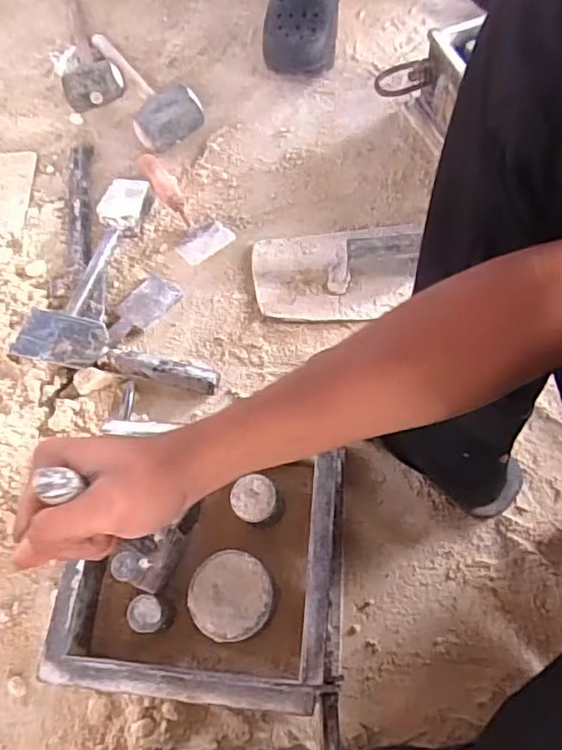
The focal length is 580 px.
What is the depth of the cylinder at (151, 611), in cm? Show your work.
Endpoints: (126, 613), (172, 613)
Actual span ≈ 4.4 cm
Span in the image = 172 - 126 = 46 px
Distance from the camera = focal length * actual span / span in the image = 580 * 4.4 / 46 = 55.5 cm
